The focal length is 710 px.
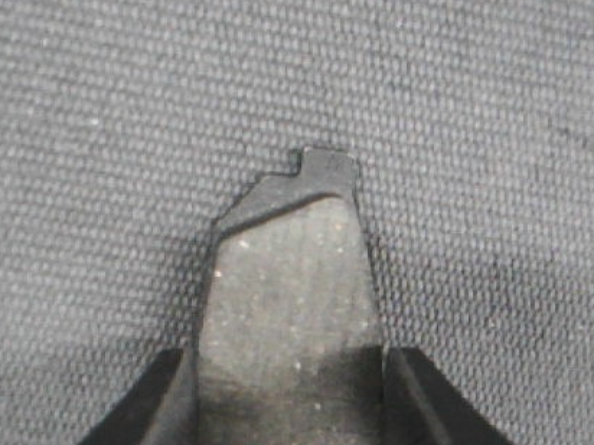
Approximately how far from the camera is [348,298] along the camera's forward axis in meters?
0.12

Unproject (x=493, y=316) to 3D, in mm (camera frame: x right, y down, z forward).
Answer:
(41, 20, 151)

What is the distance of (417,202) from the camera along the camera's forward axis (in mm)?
144

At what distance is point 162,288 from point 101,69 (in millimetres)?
44

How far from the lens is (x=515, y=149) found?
0.14m

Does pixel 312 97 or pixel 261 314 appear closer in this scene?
pixel 261 314

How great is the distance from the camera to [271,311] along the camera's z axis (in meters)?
0.11

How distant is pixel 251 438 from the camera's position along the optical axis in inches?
4.47

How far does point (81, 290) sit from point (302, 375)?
5.1 cm

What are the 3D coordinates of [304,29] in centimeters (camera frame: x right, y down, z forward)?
(0.2, -3.7, 13.7)

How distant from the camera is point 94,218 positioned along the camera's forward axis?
5.40 inches

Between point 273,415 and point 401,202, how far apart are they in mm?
52

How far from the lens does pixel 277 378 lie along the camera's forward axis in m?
0.11

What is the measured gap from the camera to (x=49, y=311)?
139 millimetres

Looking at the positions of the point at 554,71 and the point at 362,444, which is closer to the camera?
the point at 362,444

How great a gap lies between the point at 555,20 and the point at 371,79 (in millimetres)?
39

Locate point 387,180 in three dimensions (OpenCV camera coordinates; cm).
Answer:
(1.8, -0.8, 14.1)

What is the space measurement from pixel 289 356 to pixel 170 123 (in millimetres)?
52

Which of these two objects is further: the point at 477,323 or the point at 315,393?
the point at 477,323

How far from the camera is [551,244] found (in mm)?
150
